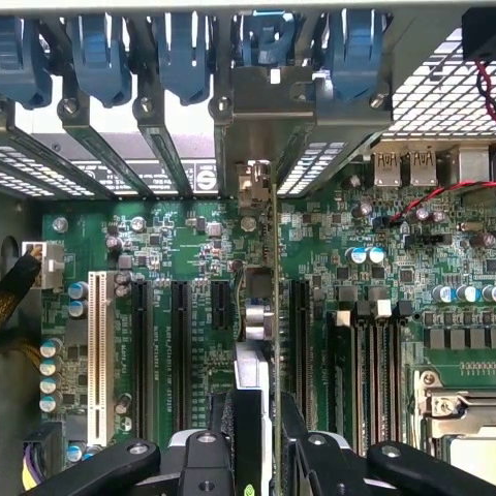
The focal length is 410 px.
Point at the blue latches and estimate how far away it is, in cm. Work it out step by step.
Pixel: (184, 51)
Endpoints: (158, 60), (208, 58)
Size in the image = sqrt((208 - 158)**2 + (60 - 58)**2) = 50 px
Real size ~ 1.2 cm
Distance from the camera = focal length * real size / size in the image = 410 * 1.2 / 50 = 9.8 cm
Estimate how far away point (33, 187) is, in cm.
18.5
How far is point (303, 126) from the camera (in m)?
0.111
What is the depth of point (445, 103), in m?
0.145
